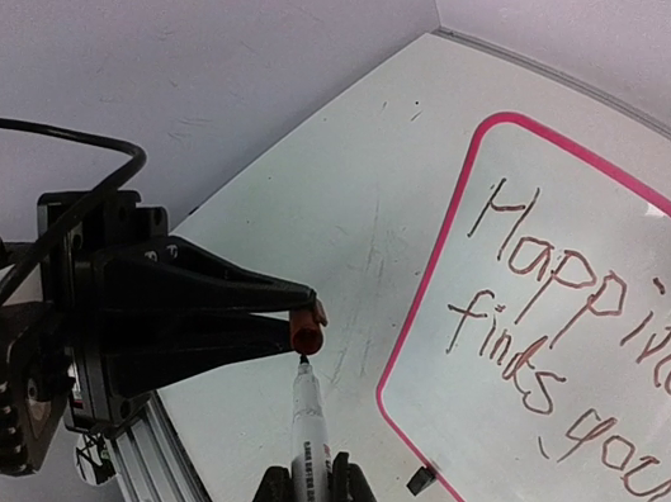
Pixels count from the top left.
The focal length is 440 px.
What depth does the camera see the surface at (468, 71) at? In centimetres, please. Close to 63.9 centimetres.
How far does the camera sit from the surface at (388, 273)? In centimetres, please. Depth: 48.7 centimetres.
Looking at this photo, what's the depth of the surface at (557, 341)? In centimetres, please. The surface at (557, 341) sits about 22.5 centimetres away.
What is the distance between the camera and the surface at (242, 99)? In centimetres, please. Somewhere near 63.2 centimetres.
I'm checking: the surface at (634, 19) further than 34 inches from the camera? no
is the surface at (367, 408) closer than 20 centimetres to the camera no
